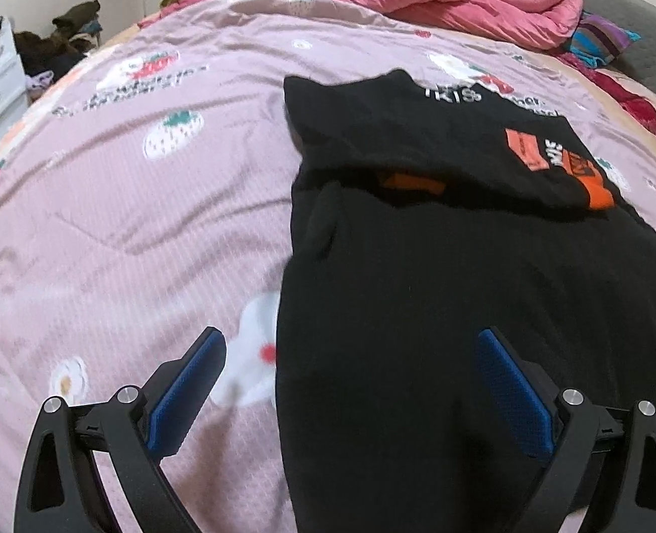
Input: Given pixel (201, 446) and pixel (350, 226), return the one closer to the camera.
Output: pixel (201, 446)
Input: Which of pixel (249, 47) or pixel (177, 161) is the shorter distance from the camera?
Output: pixel (177, 161)
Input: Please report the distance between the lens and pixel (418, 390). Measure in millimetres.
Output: 128 mm
